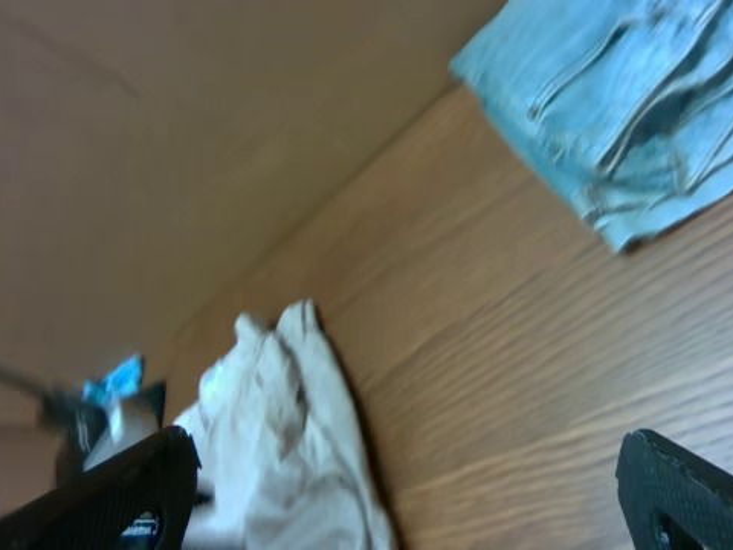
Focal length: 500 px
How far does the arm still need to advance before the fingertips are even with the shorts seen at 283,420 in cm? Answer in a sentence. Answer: Counting only the direction the gripper points, the shorts seen at 283,420 are ahead of the jaw tips by 32.3 centimeters.
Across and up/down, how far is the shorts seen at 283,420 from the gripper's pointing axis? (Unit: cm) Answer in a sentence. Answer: The sideways and vertical offset from the gripper's axis to the shorts seen at 283,420 is 12.8 centimeters left and 27.5 centimeters down.
